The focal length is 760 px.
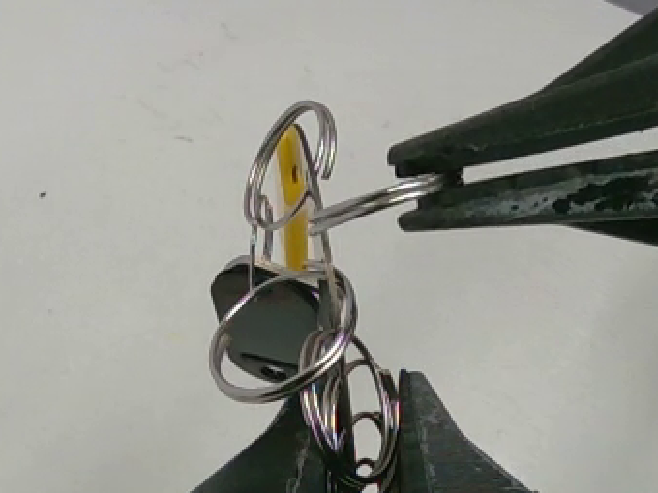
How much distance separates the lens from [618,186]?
0.097 m

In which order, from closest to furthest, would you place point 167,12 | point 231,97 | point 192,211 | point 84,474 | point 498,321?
point 84,474
point 498,321
point 192,211
point 231,97
point 167,12

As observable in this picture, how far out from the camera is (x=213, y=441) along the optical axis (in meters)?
0.427

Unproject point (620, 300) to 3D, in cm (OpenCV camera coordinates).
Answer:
(18.5, 3.4, 46.9)

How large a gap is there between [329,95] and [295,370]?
0.463 metres

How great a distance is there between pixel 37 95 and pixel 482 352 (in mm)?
363

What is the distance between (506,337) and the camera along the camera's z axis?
0.457m

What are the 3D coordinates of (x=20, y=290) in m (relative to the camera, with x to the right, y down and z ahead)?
(-0.191, 0.028, 0.479)

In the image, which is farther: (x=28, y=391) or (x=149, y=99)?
(x=149, y=99)

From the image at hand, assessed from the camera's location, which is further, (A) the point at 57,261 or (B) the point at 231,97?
(B) the point at 231,97

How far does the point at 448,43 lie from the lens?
0.585 m

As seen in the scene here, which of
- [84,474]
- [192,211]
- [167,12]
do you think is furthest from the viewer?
[167,12]

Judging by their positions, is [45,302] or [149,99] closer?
[45,302]

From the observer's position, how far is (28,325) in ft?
1.530

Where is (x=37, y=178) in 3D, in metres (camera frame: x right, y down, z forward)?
(-0.195, -0.045, 0.523)

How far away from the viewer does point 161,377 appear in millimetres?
448

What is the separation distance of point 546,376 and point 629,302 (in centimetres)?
7.8

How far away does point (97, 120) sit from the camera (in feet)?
1.799

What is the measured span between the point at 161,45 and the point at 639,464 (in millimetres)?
442

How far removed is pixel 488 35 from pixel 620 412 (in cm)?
30.8

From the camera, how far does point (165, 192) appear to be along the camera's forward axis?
516mm

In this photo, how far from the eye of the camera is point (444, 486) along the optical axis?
0.280 ft

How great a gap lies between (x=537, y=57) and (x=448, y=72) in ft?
0.234
